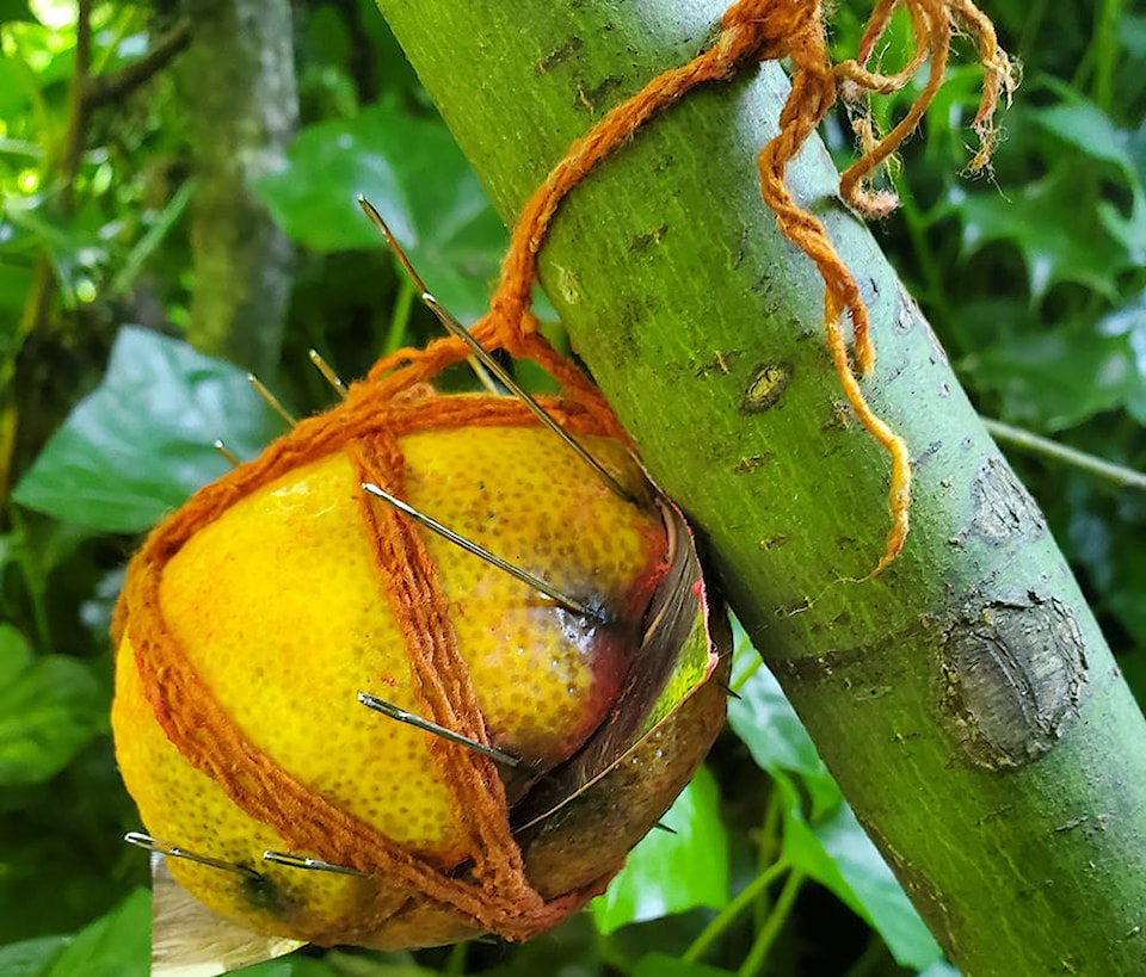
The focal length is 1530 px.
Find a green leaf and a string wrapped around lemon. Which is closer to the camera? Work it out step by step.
Green leaf: pixel (145, 437), depth ≈ 29.7 cm
String wrapped around lemon: pixel (423, 654), depth ≈ 17.9 cm
Compare the depths: 17.9 < 29.7
Closer: string wrapped around lemon
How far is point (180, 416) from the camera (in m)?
0.301
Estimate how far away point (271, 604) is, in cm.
18.4
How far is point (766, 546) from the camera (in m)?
0.183
